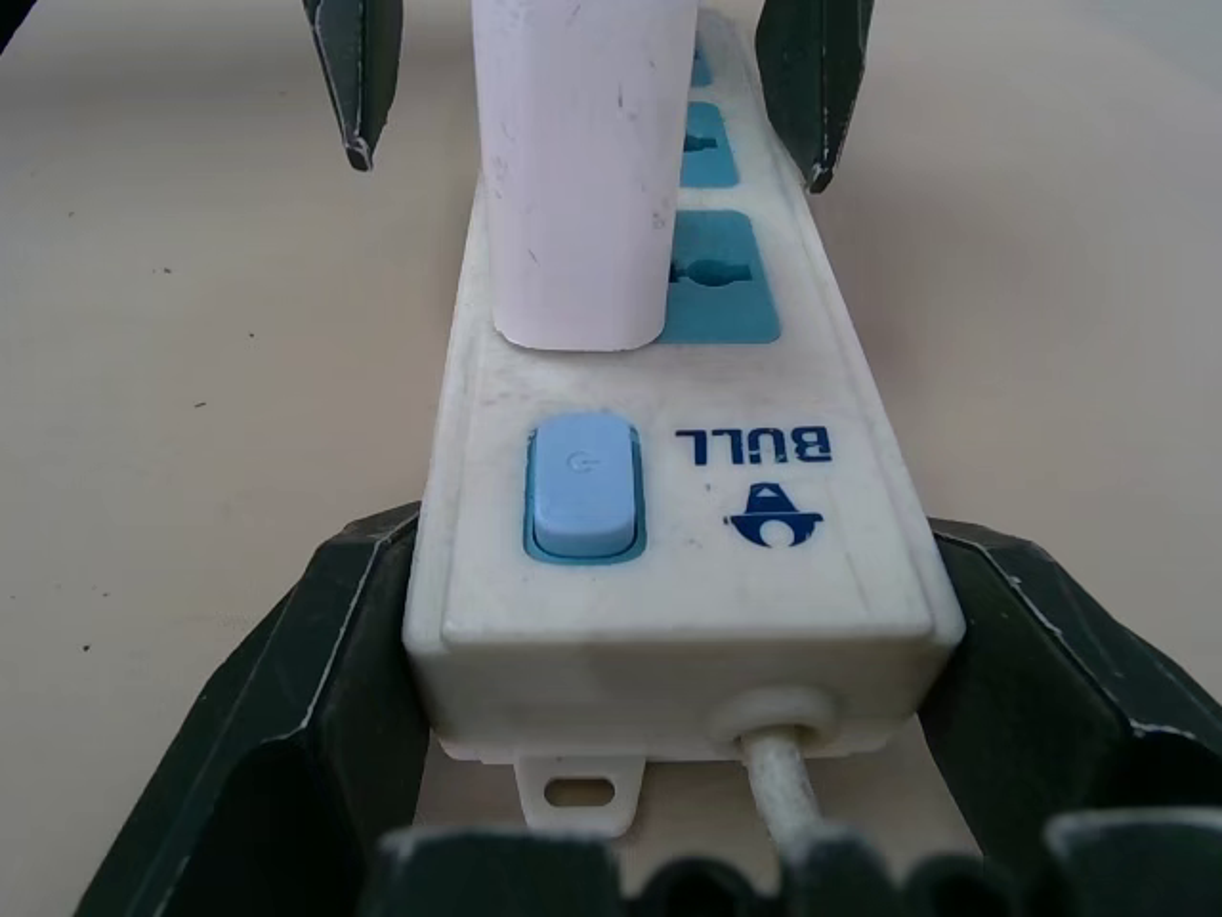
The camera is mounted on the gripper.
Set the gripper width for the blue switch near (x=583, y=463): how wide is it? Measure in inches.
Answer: roughly 0.4in
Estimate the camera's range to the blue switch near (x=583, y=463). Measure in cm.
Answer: roughly 7.9cm
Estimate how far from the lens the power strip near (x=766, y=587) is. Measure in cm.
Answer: roughly 7.4cm
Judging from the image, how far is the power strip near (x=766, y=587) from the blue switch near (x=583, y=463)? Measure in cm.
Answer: roughly 2.2cm
